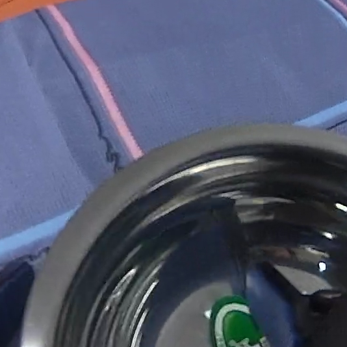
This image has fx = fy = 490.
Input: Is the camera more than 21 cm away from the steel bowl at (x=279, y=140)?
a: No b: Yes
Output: a: No
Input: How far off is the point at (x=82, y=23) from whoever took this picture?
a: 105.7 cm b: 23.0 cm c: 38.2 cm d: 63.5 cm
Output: b: 23.0 cm
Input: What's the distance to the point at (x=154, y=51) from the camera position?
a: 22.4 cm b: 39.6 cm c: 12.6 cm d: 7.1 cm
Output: a: 22.4 cm
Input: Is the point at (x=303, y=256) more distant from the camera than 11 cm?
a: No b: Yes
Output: b: Yes
